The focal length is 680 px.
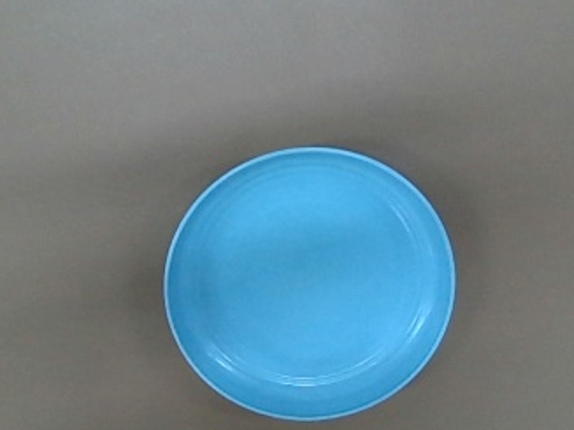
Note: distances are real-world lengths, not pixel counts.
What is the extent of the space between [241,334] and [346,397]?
89mm

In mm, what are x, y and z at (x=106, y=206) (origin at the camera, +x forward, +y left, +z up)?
(468, 125, 6)

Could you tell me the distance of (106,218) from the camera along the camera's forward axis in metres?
0.470

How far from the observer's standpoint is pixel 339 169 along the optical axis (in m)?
0.463

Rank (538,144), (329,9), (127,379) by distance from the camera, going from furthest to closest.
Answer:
(127,379) → (538,144) → (329,9)

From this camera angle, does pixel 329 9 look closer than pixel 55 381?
Yes

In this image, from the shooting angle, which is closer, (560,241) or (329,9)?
(329,9)

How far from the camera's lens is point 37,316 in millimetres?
486

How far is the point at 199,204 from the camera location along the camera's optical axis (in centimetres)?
44.3

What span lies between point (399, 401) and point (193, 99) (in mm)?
271

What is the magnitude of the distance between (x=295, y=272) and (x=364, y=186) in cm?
7.7

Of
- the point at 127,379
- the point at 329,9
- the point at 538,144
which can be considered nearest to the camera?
the point at 329,9

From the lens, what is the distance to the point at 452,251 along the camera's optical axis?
1.510ft

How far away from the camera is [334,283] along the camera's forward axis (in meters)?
0.485

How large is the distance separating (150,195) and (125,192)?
0.67 inches

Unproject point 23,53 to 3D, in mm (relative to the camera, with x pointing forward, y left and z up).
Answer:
(438, 172, 106)

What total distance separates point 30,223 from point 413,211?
26.4cm

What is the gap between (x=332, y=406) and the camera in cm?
49.4

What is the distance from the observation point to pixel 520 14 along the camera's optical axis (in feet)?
1.472

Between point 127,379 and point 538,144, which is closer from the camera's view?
point 538,144

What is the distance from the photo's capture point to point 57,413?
50.7cm

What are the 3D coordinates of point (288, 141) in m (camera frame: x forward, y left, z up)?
(0.463, -0.001, 0.050)

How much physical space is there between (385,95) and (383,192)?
2.56 inches
